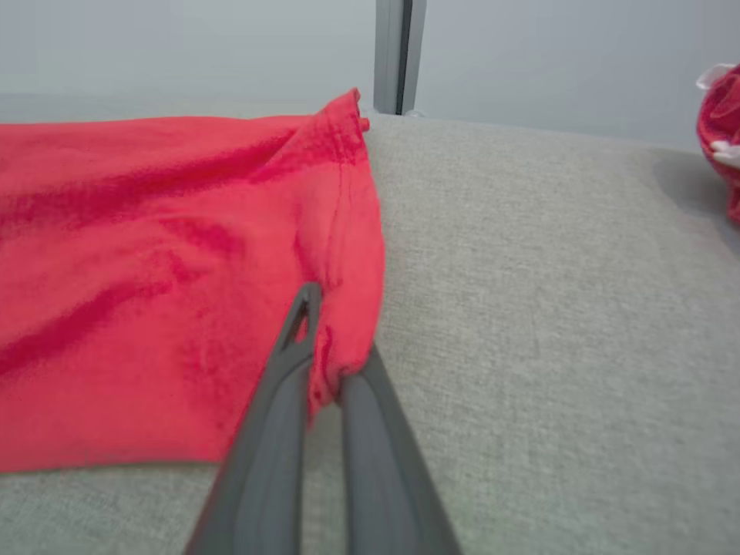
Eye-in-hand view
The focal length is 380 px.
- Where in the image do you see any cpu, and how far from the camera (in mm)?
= not found
